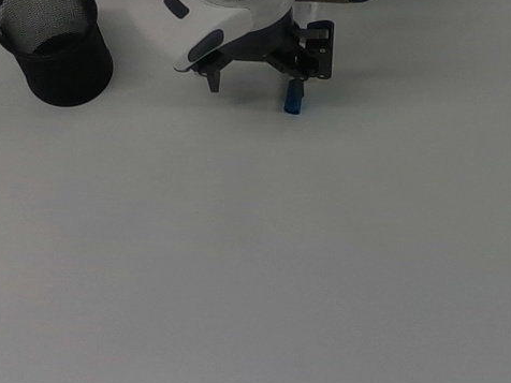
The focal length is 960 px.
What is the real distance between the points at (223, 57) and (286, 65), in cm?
5.4
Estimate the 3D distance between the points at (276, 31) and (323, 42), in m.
0.06
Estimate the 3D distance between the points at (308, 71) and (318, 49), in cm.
5.1
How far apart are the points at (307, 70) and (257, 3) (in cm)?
17.4
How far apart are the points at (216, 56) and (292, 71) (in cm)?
6.6
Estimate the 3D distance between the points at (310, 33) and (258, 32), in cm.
8.0
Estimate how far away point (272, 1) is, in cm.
68.7
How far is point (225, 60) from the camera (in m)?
0.81
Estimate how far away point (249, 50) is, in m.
0.75
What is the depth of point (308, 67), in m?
0.84
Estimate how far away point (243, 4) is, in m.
0.68
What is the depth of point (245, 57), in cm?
76.3
